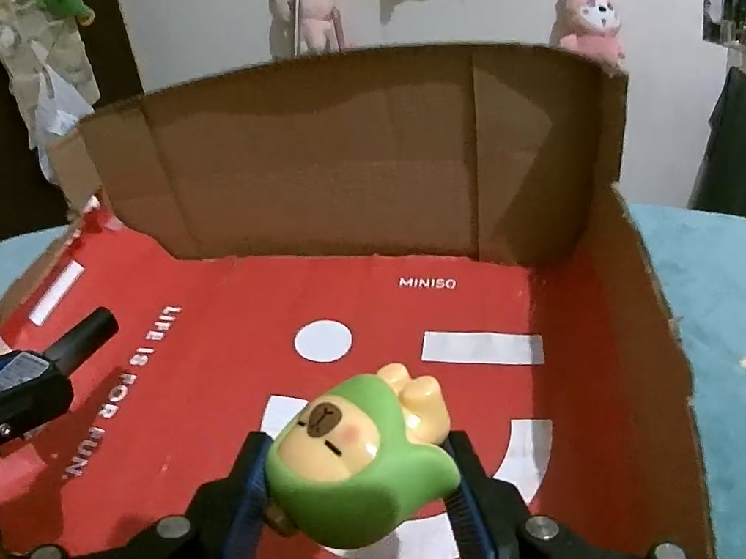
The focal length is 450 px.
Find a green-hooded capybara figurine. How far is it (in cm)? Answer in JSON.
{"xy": [360, 456], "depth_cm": 9.2}
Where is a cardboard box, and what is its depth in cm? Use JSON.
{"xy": [482, 152], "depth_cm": 22.8}
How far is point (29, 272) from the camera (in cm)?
24.8
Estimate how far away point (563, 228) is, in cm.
24.6
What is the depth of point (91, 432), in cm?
22.5
